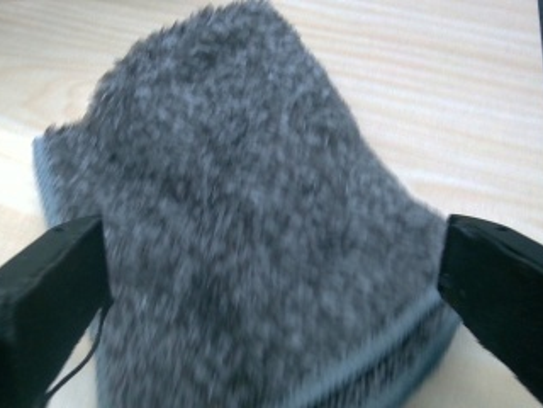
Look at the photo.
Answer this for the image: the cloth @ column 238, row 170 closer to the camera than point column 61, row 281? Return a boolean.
false

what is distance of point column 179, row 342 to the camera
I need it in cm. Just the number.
11.1

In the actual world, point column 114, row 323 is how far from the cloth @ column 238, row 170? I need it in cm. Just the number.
6.5

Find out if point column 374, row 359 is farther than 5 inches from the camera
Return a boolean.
false

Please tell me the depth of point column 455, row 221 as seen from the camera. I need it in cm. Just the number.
9.0

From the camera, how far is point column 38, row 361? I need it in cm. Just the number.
6.0

